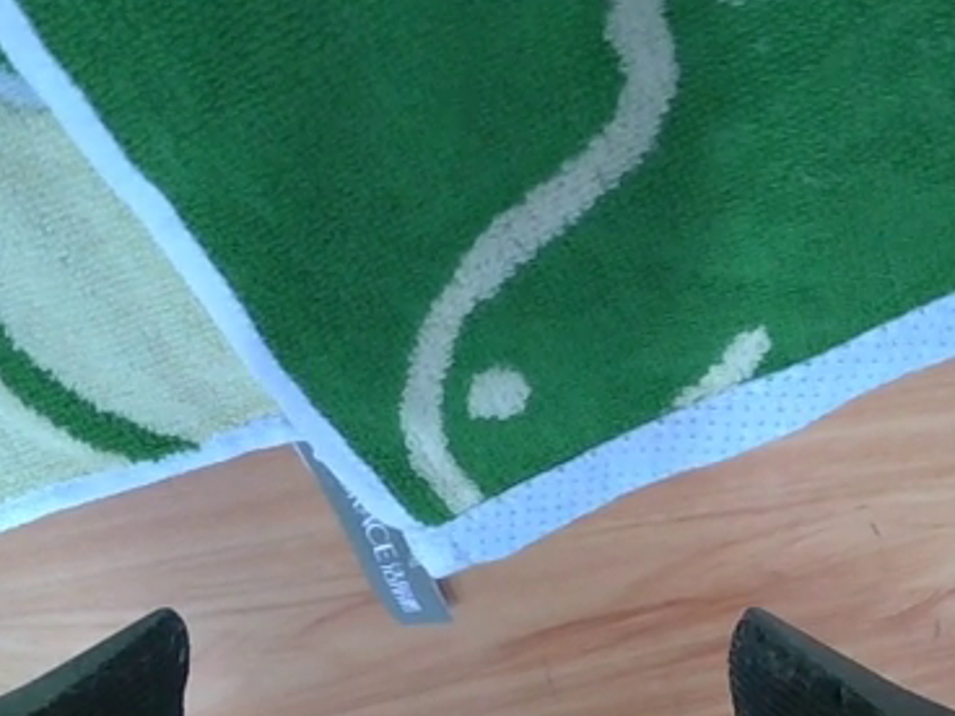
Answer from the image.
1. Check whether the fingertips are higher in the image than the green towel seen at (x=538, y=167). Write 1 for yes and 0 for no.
0
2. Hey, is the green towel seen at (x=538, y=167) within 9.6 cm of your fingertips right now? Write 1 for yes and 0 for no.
1
